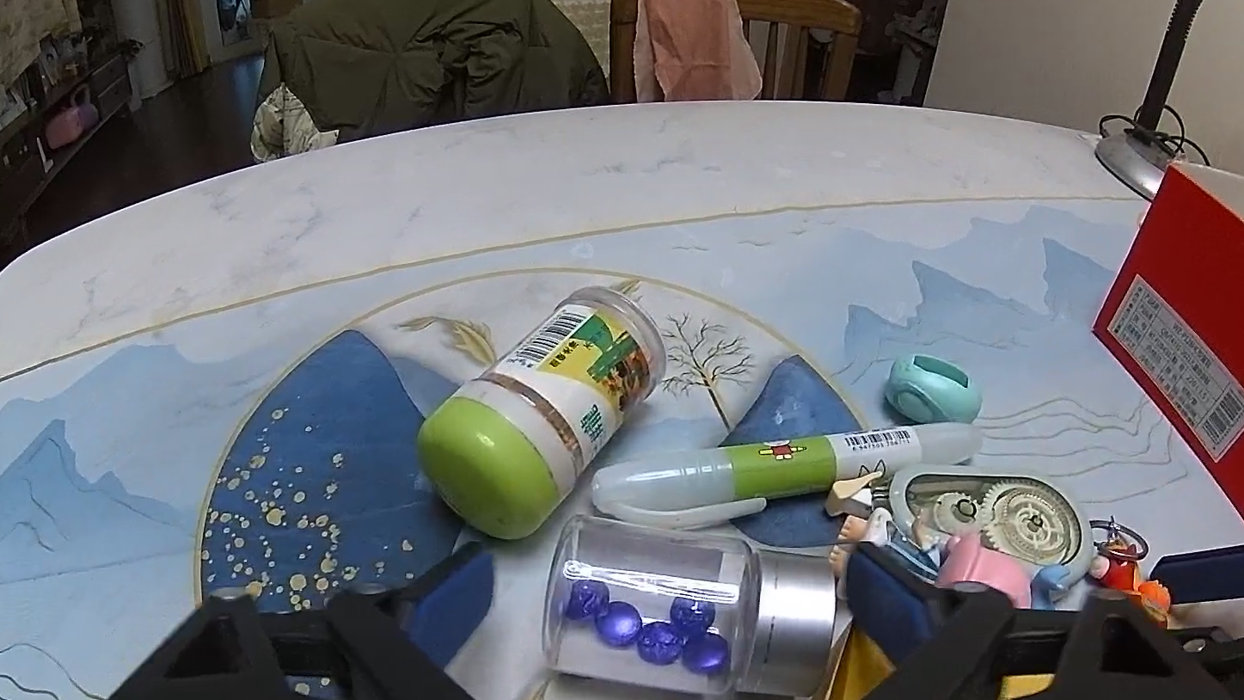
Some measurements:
Can you estimate how wide the small jar located at 516,435 actually is in cm? Roughly is fine. Answer in JSON.
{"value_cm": 4}
Of the two, the toy located at 927,389 and the small jar located at 516,435, which is closest to the camera? Answer in JSON.
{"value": "small jar"}
